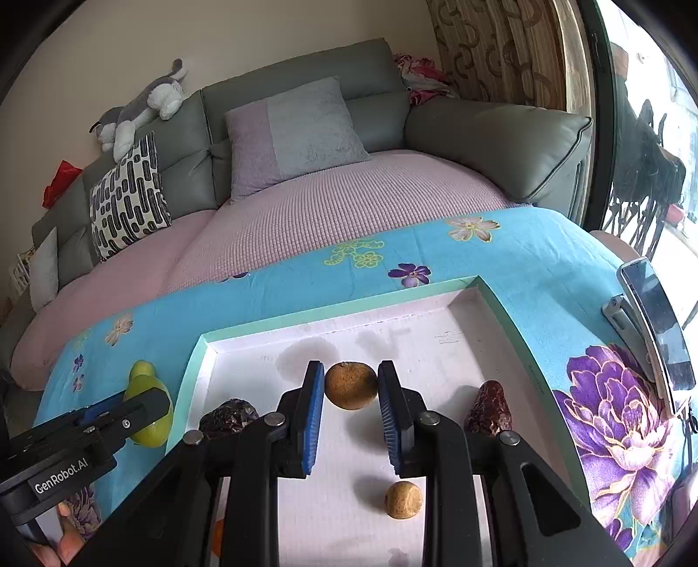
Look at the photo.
| pixel (496, 276) vs pixel (192, 224) closest | Pixel (496, 276). |
| distant one of pixel (245, 267), pixel (445, 434) | Pixel (245, 267). |
| viewer distance to pixel (280, 174) | 0.646 metres. |
| depth to pixel (552, 220) | 0.318 metres. |
| camera-to-pixel (316, 285) distance | 0.314 metres. |
| measured distance pixel (496, 276) to pixel (245, 267) | 0.371 metres. |
